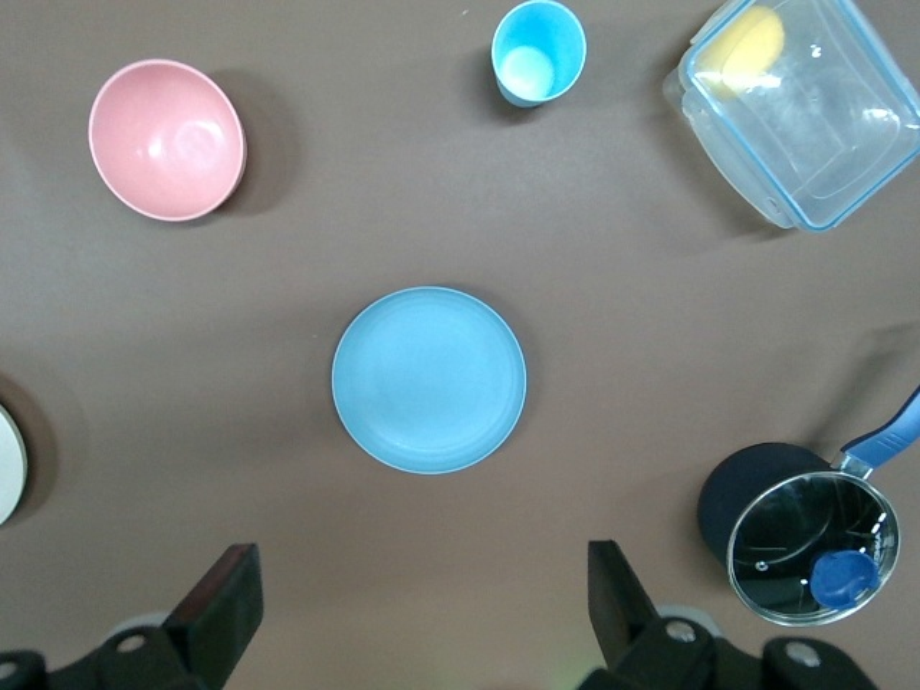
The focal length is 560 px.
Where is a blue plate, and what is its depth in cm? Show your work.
Position in the image: (429, 380)
Opposite edges: (331, 380), (526, 380)
Size in the image = 526 − 331 = 195 px
True size ≈ 20.1 cm
Depth = focal length × true size / size in the image = 560 × 20.1 / 195 = 57.7 cm
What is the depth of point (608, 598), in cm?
12.5
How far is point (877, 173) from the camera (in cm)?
48.2
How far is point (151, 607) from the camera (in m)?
0.648
